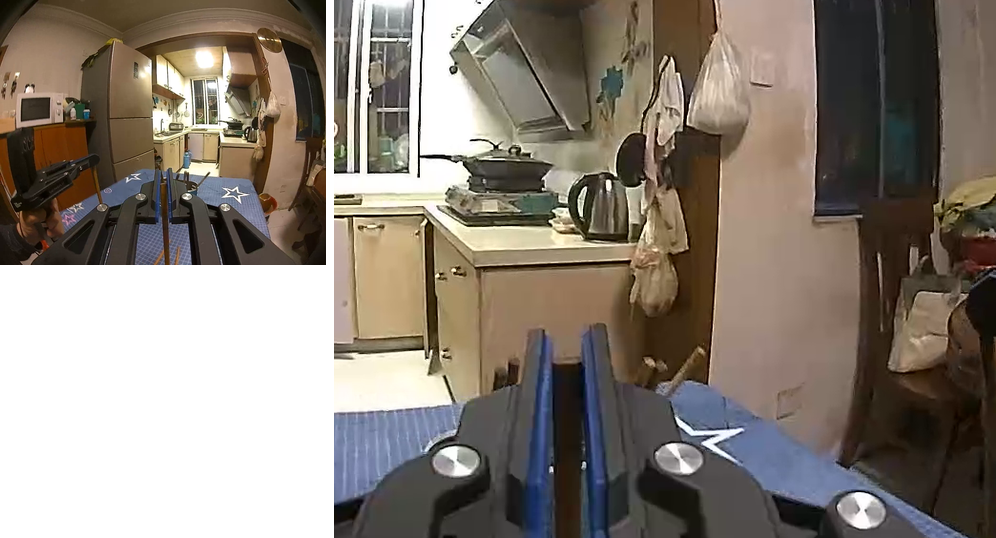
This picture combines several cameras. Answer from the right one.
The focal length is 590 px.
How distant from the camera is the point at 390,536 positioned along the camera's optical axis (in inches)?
2.45

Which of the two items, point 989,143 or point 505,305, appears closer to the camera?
point 505,305

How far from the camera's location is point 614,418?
9.0cm

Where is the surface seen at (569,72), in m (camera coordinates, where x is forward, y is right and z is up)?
(2.176, -0.363, 0.762)

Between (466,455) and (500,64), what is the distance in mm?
2626

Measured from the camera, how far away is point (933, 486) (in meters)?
1.52

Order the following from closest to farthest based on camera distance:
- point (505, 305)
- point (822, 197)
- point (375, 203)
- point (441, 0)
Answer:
point (505, 305), point (822, 197), point (375, 203), point (441, 0)

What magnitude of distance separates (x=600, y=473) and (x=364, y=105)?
3549 millimetres

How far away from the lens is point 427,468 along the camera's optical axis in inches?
3.00

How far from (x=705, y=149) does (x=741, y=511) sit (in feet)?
4.86

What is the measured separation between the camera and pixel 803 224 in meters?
1.70

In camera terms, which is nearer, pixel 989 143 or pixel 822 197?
pixel 822 197

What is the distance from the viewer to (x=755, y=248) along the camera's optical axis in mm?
1612

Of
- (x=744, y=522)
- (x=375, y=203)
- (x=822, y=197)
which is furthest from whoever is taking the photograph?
(x=375, y=203)

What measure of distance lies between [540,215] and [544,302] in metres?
0.60

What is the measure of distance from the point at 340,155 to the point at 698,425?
3090mm

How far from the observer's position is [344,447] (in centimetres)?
58.2

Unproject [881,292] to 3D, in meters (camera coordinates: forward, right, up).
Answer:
(1.831, 0.709, -0.088)

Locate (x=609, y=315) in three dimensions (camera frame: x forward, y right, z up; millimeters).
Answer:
(1750, -162, -141)

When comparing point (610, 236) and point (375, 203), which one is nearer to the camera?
point (610, 236)

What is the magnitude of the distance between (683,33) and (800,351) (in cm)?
100.0

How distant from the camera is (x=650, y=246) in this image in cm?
156.0

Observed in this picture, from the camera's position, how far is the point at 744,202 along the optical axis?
1.57 metres
